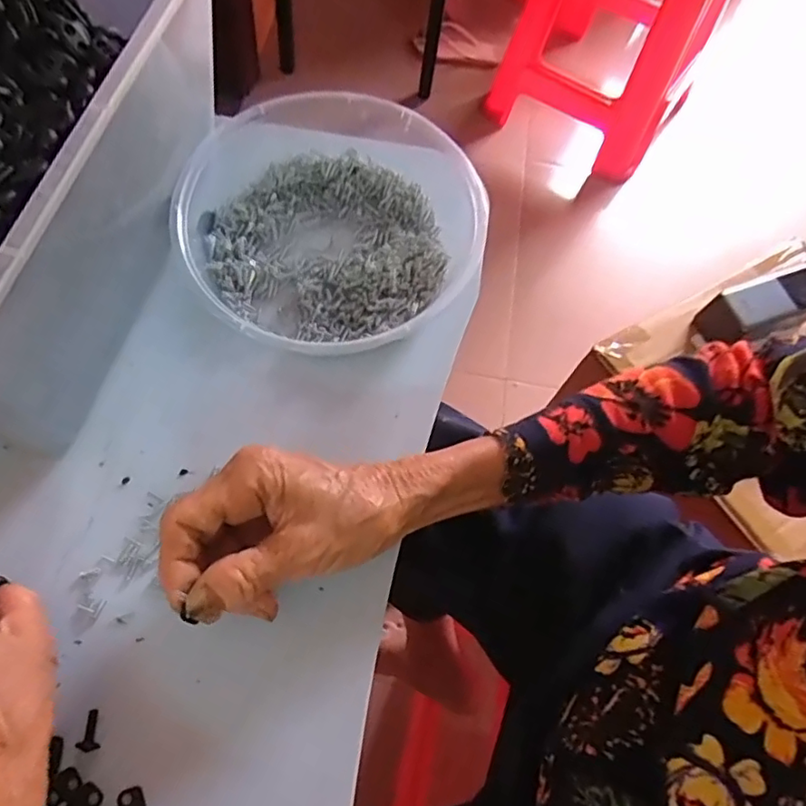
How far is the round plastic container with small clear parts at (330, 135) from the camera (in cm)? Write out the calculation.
Endpoints: (170, 222), (488, 222)
Real size ~ 20.3 cm
Size in the image = 488 - 170 = 318 px
Focal length ~ 580 px
Distance from the camera = focal length * real size / size in the image = 580 * 20.3 / 318 = 37.0 cm
